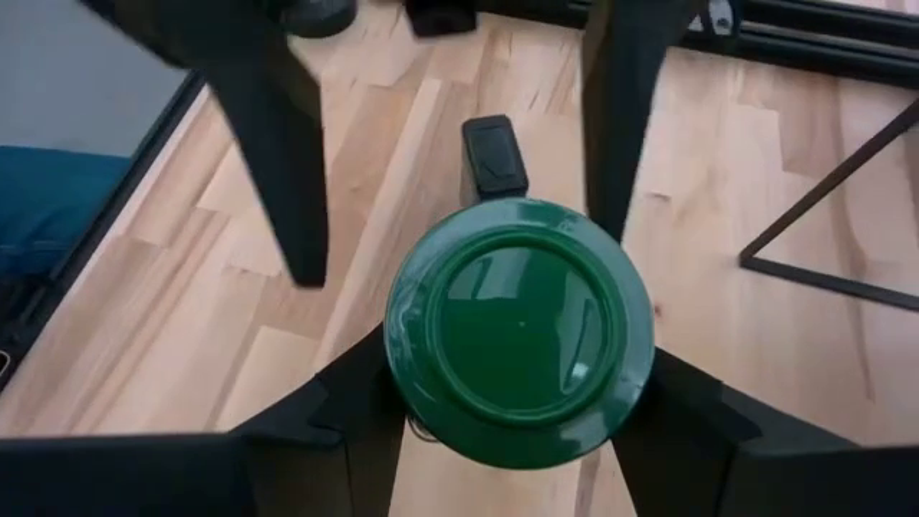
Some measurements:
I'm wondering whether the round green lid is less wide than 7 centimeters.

Yes

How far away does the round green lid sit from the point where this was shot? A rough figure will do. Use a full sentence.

The camera's distance to the round green lid comes out to 8 centimeters.

